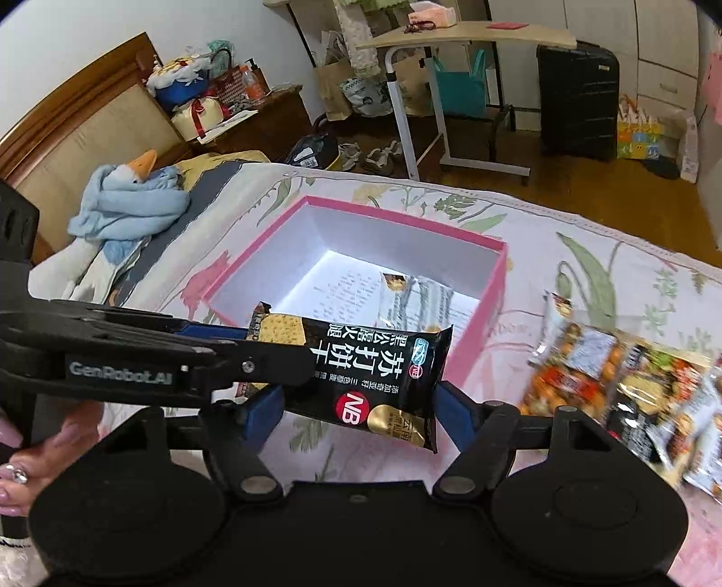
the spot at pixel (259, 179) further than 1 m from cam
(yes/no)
no
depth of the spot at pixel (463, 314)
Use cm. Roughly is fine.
40 cm from the camera.
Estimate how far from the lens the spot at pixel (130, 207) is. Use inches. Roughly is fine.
About 28 in from the camera.
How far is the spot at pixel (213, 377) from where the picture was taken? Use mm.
The spot at pixel (213, 377) sits about 109 mm away.
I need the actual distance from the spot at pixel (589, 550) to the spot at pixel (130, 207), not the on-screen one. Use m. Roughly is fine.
Around 0.99 m, point to point.
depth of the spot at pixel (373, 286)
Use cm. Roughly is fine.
I'd say 46 cm.
